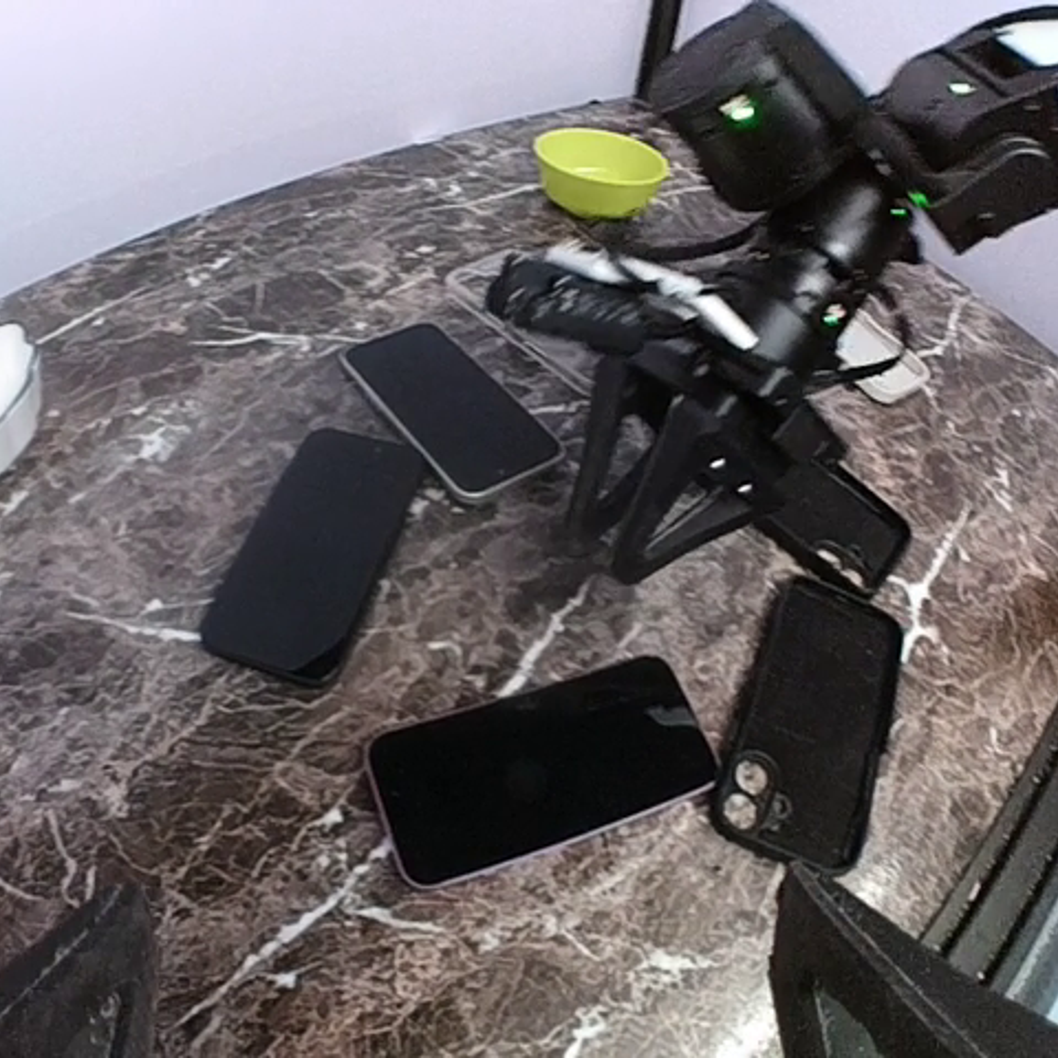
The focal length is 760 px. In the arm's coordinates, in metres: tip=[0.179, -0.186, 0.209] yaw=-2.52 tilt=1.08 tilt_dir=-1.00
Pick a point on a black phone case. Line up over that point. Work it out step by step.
Black phone case: pixel (792, 794)
Spot straight below the gripper: (424, 1000)
Gap right in the image ≈ 0.166 m
Gap up in the image ≈ 0.078 m
Image right, in the arm's axes = (cos(yaw), sin(yaw)) = (cos(-2.52), sin(-2.52)) = (-0.813, -0.582)
Image up, in the arm's axes = (-sin(yaw), cos(yaw)) = (0.582, -0.813)
Move = gap right × image right + gap up × image up = 0.166 × (-0.813, -0.582) + 0.078 × (0.582, -0.813) = (-0.090, -0.160) m
Goal = tip + move = (0.179, -0.186) + (-0.090, -0.160) = (0.089, -0.346) m
Distance to move = √((-0.090)² + (-0.160)²) = 0.184 m
Lined up before moving (within 0.02 m)? 0.184 ≥ 0.02, so no
